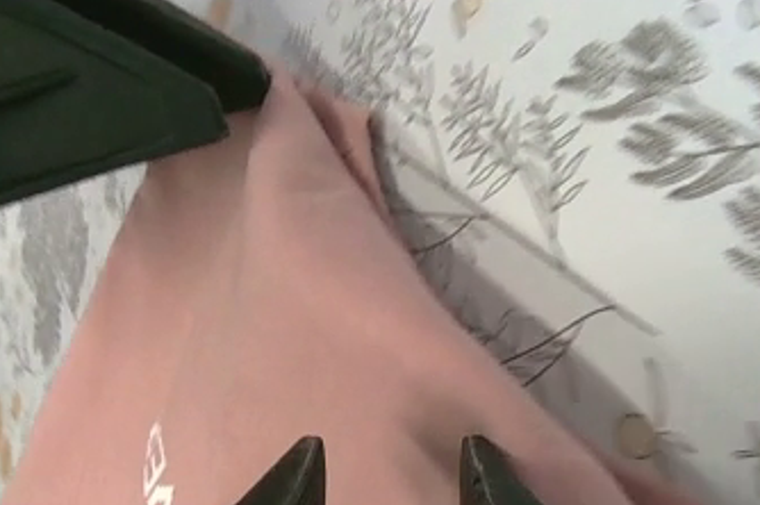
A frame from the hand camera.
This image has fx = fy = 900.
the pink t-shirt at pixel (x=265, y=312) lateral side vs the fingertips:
left
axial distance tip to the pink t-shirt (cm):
5.9
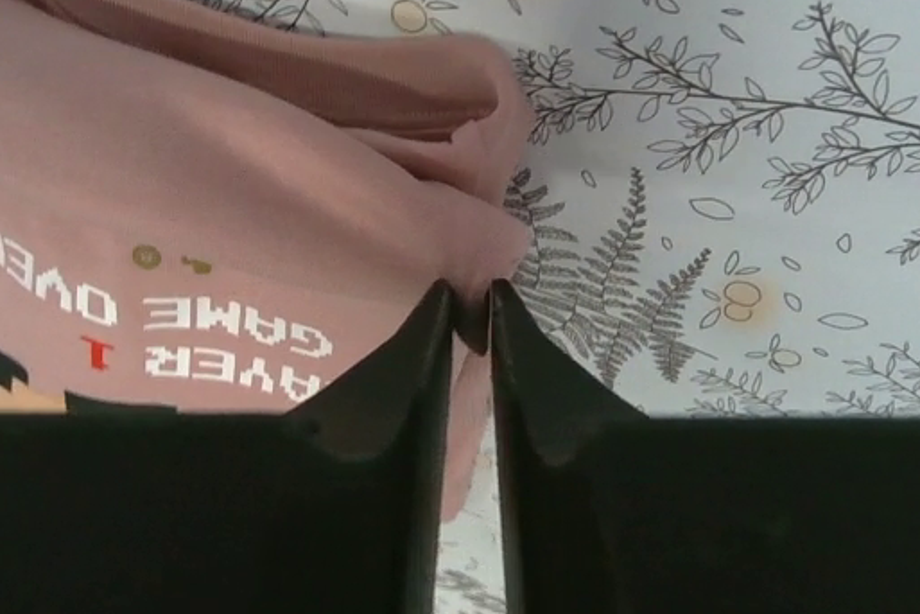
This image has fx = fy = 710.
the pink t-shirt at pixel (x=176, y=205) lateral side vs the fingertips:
left
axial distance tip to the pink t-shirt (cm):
2.0
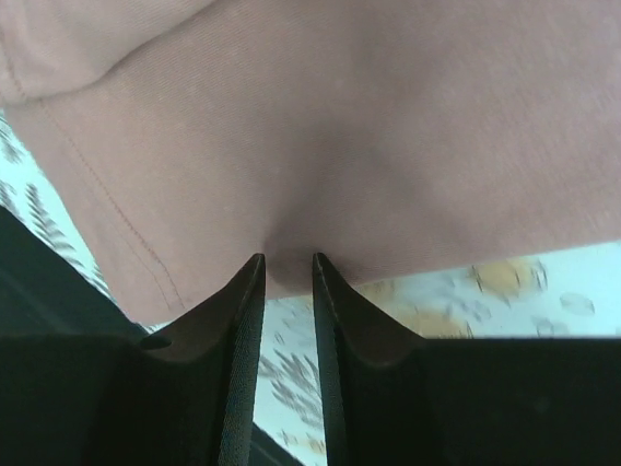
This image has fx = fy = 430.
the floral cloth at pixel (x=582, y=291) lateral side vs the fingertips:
right
